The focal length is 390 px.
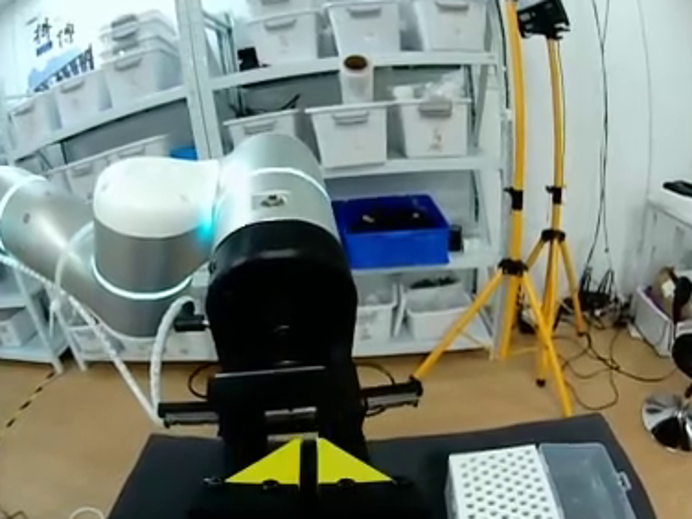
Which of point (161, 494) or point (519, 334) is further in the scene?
point (519, 334)

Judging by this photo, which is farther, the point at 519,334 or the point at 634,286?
the point at 634,286

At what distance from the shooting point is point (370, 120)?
1.322m

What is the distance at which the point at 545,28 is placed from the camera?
50.31 inches

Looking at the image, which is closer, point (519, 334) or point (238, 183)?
point (238, 183)

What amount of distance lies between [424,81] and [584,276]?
1500 mm

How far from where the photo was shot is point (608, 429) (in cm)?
42.2

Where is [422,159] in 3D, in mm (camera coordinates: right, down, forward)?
(297, -390, 1452)

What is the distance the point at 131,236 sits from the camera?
260 mm

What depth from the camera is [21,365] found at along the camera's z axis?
1.998 meters

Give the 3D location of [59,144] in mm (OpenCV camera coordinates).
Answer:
(-1737, -781, 1859)

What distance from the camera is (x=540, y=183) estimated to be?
192.1 centimetres

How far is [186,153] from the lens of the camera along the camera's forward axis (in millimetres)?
1517

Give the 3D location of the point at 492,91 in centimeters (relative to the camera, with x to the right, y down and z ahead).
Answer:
(72.3, -83.5, 168.7)

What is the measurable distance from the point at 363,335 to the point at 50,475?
5.345 ft

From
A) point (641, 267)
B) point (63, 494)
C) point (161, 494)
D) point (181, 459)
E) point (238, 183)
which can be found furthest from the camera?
point (641, 267)

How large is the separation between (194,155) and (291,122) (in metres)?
0.437

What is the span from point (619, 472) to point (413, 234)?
3.929 ft

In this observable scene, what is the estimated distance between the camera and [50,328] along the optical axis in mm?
1933

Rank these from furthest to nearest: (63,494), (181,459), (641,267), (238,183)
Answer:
(641,267) → (63,494) → (181,459) → (238,183)

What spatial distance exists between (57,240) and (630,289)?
2.905 m

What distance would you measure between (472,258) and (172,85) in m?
1.557

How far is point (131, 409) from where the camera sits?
1597 millimetres
